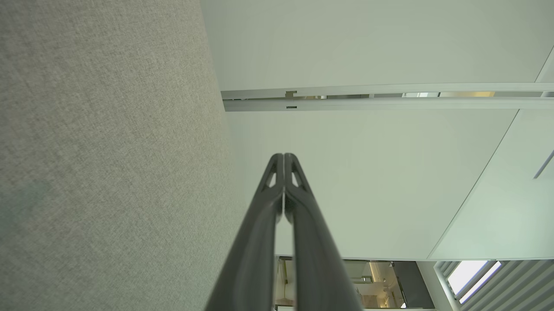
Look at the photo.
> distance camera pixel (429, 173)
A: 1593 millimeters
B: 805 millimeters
B
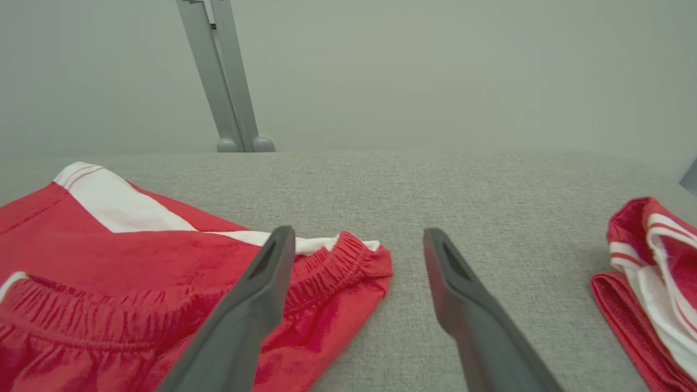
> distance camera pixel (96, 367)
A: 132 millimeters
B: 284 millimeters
A
